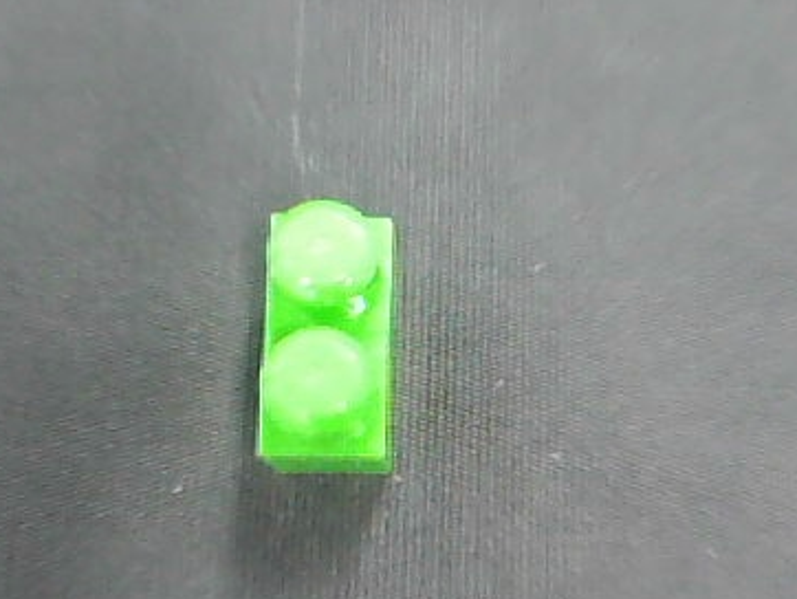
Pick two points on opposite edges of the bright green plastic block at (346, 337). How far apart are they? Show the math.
Real size: about 3.2 cm
Opposite edges: (264, 336), (394, 338)
Apparent size = sqrt((394 - 264)^2 + (338 - 336)^2) = 130 px
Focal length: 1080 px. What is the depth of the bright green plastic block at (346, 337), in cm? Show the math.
Distance from the camera = focal length * real size / apparent size = 1080 * 3.2 / 130 = 26.6 cm
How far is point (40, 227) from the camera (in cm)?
30.7
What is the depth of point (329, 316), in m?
0.269
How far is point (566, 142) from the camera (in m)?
0.319
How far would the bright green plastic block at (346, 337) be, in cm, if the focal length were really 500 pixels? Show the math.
Distance from the camera = focal length * real size / apparent size = 500 * 3.2 / 130 = 12.3 cm
